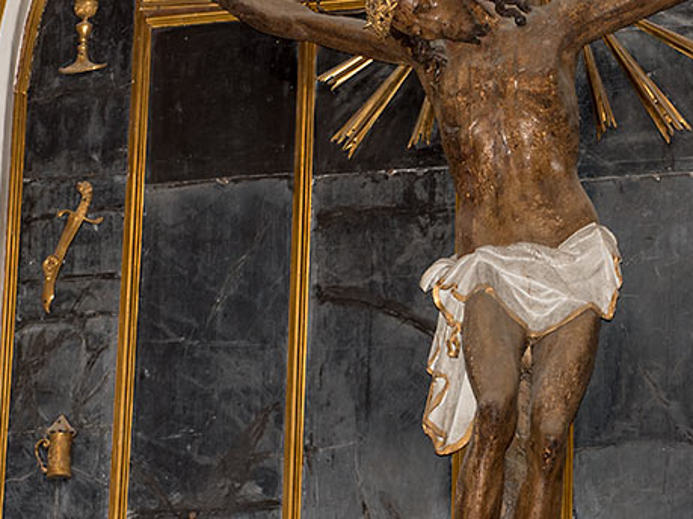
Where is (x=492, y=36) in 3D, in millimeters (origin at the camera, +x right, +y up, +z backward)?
(486, 740, -9569)

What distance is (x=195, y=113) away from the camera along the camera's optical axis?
10.2 metres

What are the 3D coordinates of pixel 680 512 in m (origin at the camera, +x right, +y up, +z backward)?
(1.08, -0.82, -9.33)

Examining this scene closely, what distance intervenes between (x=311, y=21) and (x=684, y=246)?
1484 millimetres

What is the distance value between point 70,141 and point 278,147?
77 centimetres

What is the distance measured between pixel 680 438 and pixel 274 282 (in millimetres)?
1520

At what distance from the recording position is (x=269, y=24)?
9.91 metres

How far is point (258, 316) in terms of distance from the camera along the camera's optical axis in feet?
32.5

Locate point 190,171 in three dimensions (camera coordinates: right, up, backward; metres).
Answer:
(-0.54, 0.31, -10.15)

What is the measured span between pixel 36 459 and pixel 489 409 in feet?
5.70

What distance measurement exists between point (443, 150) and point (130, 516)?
1.63m

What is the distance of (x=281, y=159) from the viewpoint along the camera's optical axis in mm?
10088

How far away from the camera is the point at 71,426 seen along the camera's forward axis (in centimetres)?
990

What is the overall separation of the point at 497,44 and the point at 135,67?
149 centimetres

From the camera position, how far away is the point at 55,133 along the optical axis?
407 inches

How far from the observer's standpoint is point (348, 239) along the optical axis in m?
9.94

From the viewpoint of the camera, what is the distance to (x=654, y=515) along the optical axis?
368 inches

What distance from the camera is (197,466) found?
384 inches
